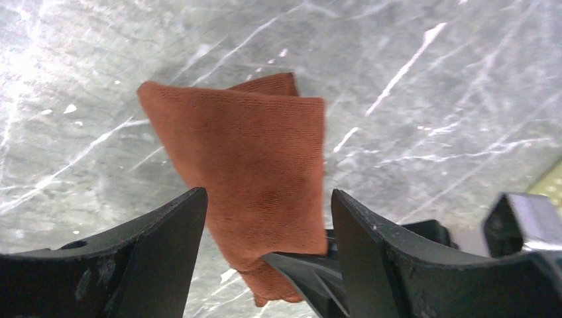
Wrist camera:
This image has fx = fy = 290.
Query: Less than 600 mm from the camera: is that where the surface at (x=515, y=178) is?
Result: Yes
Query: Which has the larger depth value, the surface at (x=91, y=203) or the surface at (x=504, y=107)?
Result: The surface at (x=504, y=107)
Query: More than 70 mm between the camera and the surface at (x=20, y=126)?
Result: Yes
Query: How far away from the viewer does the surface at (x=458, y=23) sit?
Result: 246 mm
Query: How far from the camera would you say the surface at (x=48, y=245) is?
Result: 218 mm
